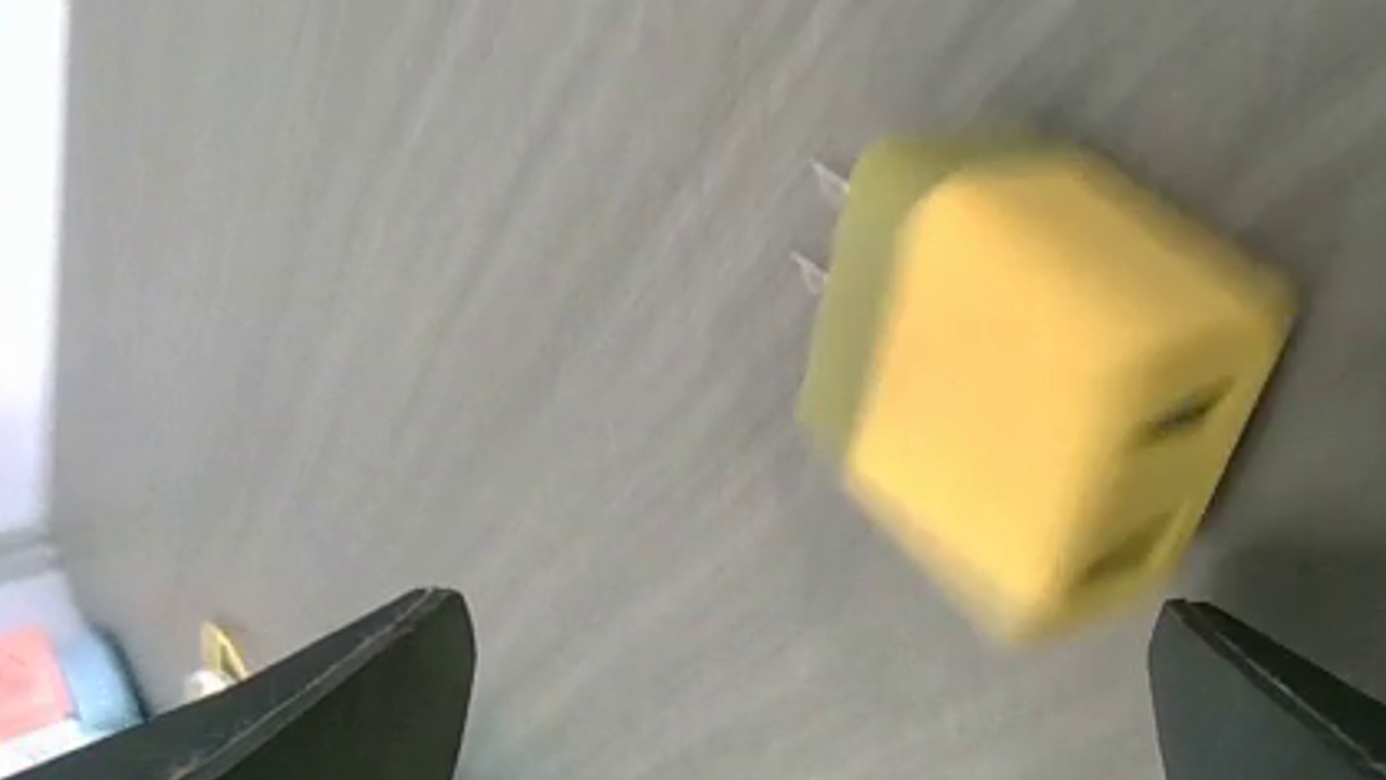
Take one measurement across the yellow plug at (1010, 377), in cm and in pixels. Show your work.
Physical size ≈ 4.9 cm
Opposite edges: (821, 283), (1218, 482)
Apparent size = sqrt((1218 - 821)^2 + (482 - 283)^2) = 444 px
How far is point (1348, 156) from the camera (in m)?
0.124
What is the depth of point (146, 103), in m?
0.407
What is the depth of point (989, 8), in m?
0.151
